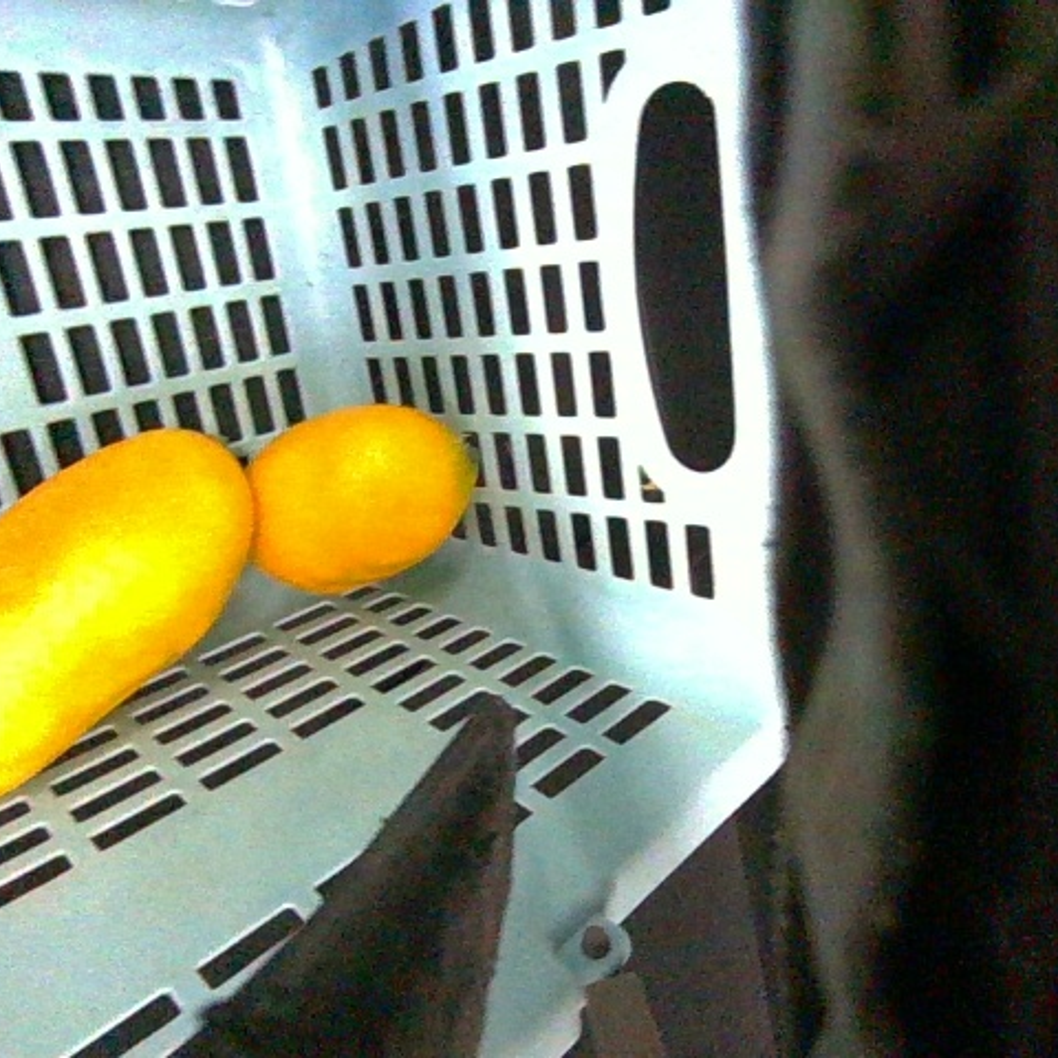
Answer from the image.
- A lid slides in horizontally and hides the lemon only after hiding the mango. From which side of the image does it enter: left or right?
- left
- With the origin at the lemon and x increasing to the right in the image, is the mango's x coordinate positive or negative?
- negative
